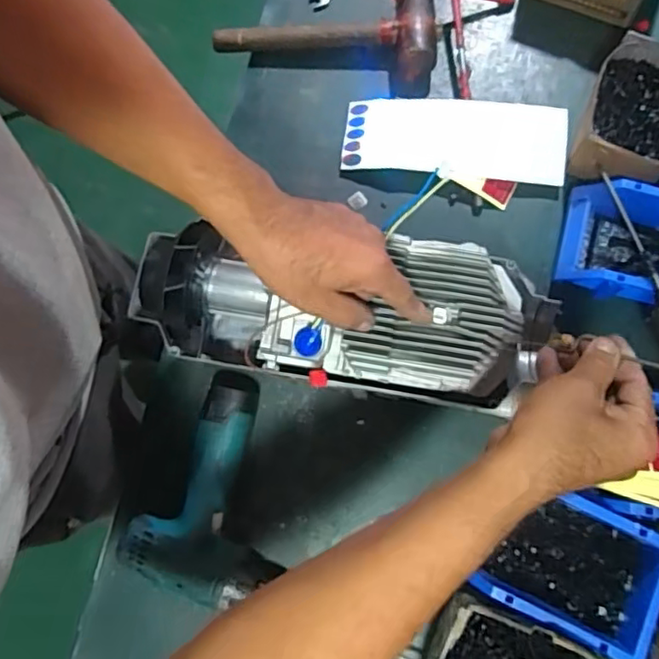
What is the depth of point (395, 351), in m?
0.500
